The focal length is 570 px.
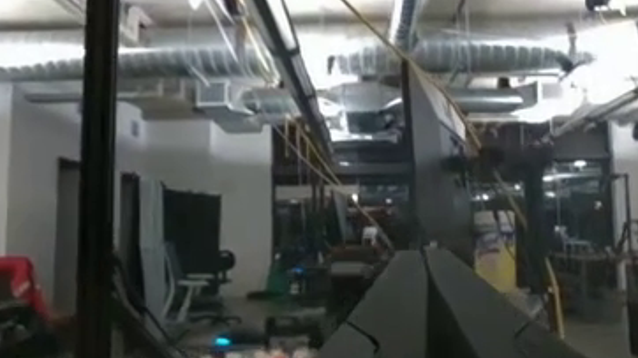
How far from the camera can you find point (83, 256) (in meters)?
0.771

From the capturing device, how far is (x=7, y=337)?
0.941m

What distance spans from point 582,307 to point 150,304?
3.723m

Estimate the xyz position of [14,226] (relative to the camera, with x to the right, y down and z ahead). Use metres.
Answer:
(-2.618, 0.411, 5.183)

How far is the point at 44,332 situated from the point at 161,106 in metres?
4.778

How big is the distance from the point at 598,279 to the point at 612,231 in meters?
0.450

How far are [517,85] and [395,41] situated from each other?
1.471 meters

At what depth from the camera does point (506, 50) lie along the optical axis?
14.996 feet

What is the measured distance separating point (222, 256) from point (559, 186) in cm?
317.7

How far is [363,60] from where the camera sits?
187.92 inches

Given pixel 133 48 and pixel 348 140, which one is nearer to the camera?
pixel 133 48

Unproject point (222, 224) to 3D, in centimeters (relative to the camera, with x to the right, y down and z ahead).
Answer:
(-85.3, 41.3, 527.9)

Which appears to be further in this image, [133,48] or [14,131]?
[14,131]

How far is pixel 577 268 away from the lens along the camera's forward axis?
5.015 m

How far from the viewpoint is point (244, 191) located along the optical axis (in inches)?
210.10

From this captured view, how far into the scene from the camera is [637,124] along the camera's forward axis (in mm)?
5045

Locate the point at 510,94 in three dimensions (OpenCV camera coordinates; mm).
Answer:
(1801, -796, 5232)

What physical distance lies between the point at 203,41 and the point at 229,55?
0.232m

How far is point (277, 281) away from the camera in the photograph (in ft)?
16.502

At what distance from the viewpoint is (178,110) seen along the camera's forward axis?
5.576 m
